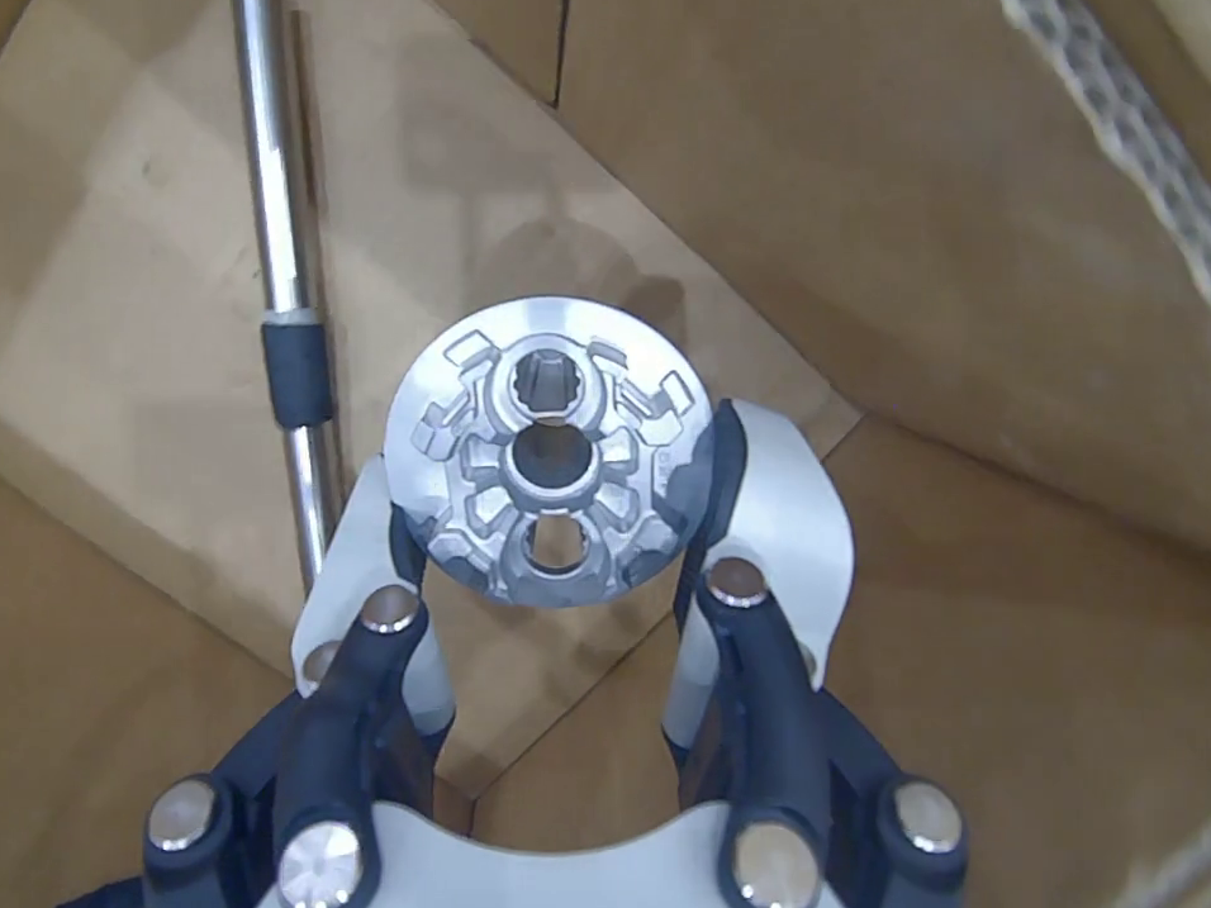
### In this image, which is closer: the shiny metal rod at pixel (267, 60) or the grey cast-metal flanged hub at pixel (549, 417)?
grey cast-metal flanged hub

